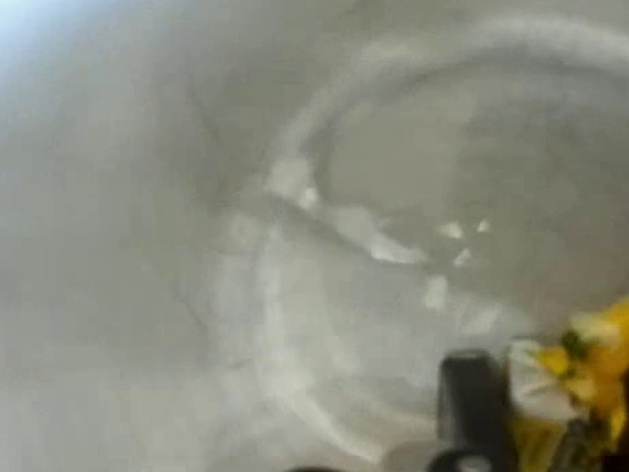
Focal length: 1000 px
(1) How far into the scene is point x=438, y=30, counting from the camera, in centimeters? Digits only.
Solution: 15.9
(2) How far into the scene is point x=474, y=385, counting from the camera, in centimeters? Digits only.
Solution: 15.3
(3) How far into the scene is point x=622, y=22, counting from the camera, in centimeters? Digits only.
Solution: 15.4
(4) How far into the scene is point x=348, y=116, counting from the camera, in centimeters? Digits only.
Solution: 16.7
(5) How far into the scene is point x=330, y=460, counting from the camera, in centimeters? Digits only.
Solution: 17.8
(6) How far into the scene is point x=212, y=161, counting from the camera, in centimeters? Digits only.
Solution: 16.3
